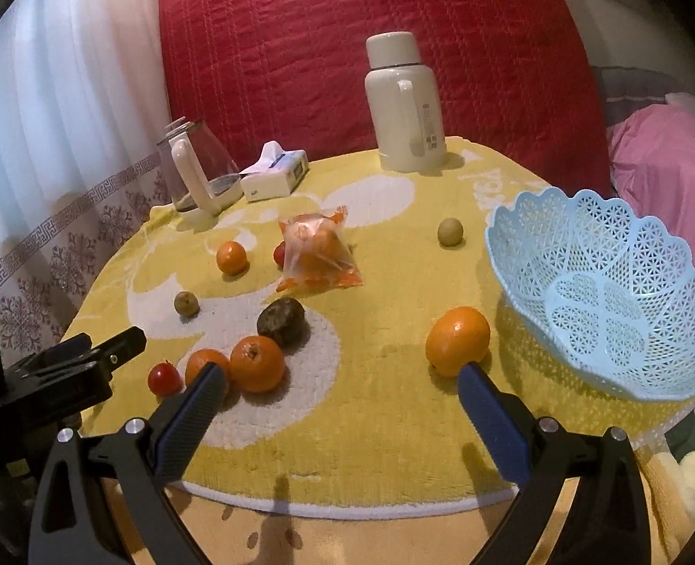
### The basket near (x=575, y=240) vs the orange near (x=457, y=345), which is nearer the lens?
The orange.

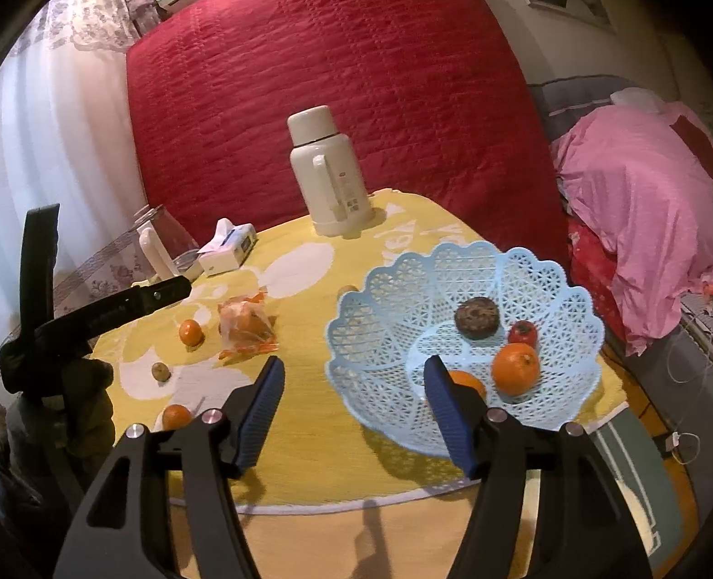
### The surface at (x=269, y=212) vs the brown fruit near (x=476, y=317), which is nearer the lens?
The brown fruit near (x=476, y=317).

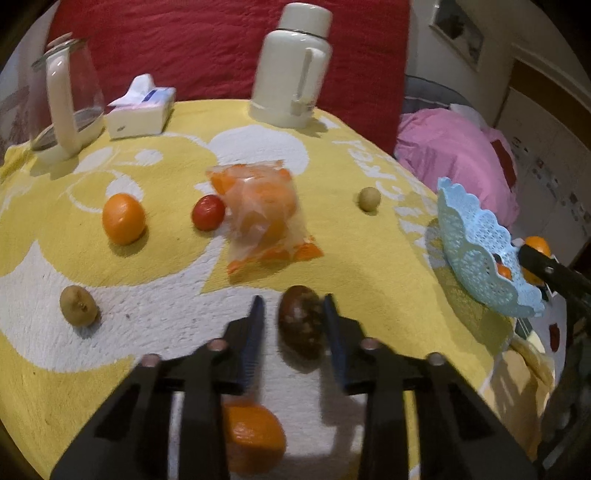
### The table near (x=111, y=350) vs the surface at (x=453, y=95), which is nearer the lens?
The table near (x=111, y=350).

